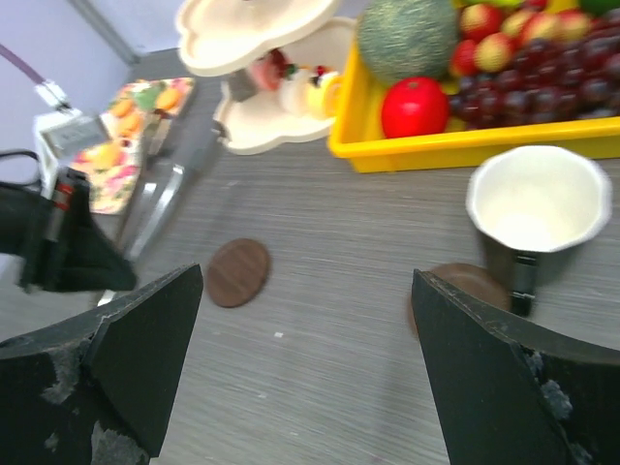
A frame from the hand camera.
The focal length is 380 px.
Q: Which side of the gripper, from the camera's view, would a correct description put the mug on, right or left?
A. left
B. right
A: B
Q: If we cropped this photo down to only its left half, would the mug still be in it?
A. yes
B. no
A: B
